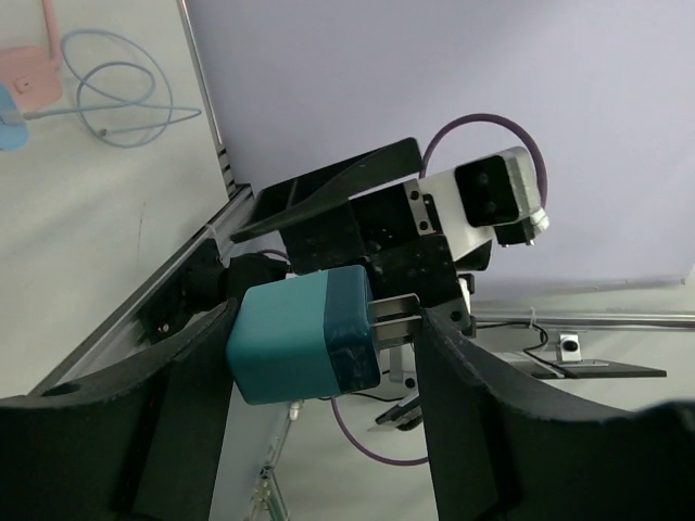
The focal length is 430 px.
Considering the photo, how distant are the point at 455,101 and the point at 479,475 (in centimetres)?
70.8

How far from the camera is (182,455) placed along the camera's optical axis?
95 mm

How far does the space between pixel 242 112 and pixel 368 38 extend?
250mm

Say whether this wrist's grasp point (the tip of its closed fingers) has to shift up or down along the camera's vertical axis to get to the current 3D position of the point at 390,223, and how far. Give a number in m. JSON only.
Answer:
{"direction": "up", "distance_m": 0.043}

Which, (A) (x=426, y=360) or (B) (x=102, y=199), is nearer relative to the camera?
(A) (x=426, y=360)

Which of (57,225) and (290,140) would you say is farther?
(290,140)

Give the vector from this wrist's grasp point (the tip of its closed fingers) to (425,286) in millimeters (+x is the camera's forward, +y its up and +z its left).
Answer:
(112, 4, -54)

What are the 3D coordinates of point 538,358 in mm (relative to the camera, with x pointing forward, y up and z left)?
(812, -184, -369)

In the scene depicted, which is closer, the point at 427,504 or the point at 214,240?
the point at 214,240

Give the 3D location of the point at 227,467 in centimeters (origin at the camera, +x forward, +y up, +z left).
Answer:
(73.1, -35.4, 20.5)

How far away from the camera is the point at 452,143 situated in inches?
28.97

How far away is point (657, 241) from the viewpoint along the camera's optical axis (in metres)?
0.802

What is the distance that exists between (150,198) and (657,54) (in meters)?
0.757

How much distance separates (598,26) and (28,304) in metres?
0.798

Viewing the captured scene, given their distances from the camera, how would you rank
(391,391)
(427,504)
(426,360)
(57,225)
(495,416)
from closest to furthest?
1. (495,416)
2. (426,360)
3. (57,225)
4. (391,391)
5. (427,504)

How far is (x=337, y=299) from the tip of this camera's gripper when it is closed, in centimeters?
2.0

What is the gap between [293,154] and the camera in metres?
0.781

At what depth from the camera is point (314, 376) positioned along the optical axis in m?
0.123

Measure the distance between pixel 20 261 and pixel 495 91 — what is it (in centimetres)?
67.3

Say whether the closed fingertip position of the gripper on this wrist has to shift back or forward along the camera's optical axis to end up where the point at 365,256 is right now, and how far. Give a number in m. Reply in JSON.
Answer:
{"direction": "forward", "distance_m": 0.117}

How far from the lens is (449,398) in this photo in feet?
0.325

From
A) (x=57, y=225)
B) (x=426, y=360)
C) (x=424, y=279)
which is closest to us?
(x=426, y=360)

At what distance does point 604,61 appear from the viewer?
64.1 centimetres

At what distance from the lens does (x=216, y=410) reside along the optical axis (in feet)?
0.387

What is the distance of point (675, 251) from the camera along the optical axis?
0.808 m

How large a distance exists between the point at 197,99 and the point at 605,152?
682 millimetres

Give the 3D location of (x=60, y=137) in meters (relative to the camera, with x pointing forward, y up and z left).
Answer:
(0.410, 0.123, 0.279)
